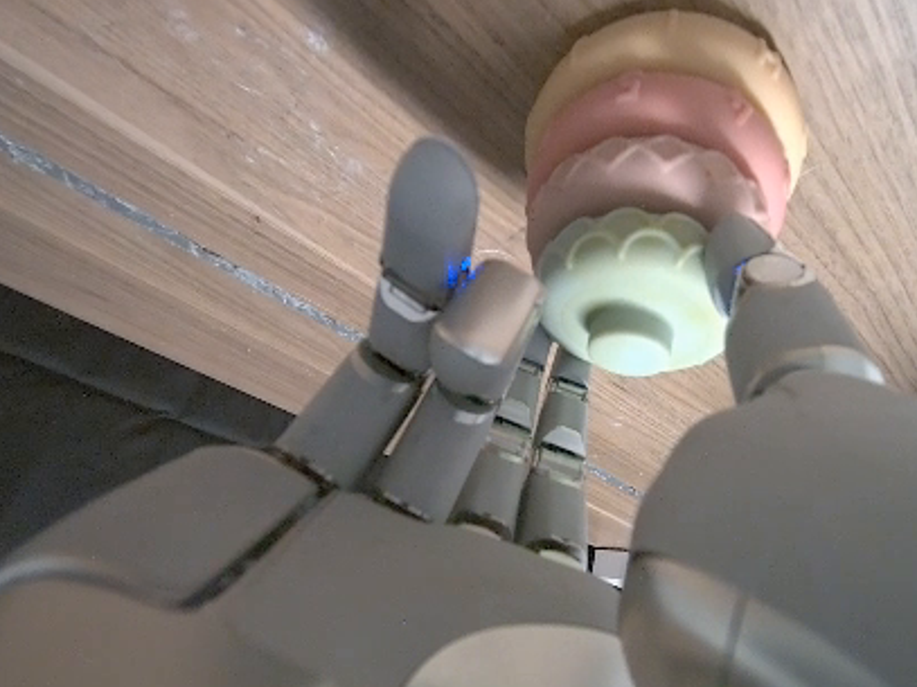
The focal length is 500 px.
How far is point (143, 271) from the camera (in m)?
0.356
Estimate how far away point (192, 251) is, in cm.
31.5
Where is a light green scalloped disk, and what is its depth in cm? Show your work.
Position in the image: (634, 318)
Endpoints: (609, 215), (647, 375)
Span in the image = sqrt((647 - 609)^2 + (375 - 215)^2) = 164 px
Actual span: about 4.2 cm
Depth = focal length * actual span / span in the image = 500 * 4.2 / 164 = 12.8 cm
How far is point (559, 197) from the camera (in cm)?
13.5
